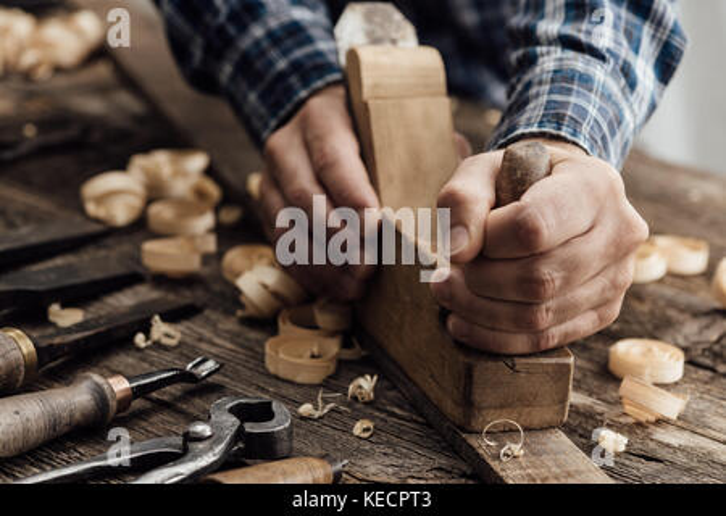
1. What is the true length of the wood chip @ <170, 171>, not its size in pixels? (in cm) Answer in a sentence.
My estimate is 6.5cm.
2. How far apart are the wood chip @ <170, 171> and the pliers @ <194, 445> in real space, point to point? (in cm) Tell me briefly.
Best guess: 41.3cm.
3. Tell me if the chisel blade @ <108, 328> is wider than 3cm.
no
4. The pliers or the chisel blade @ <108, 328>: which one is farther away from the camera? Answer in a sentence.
I'd go with the chisel blade.
